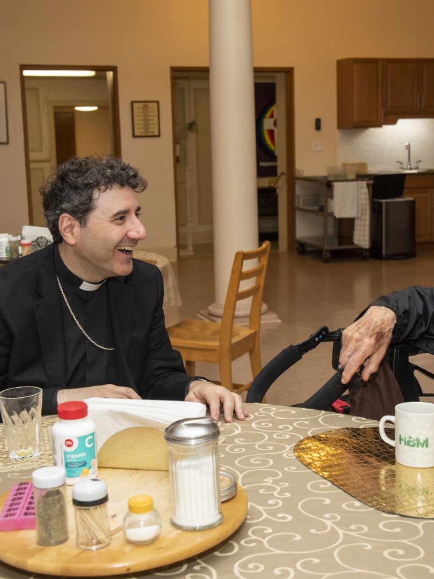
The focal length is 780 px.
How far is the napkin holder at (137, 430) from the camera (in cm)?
137.3
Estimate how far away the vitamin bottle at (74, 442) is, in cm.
128.4
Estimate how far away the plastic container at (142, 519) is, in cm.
109.2
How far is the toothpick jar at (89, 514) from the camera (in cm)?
107.5
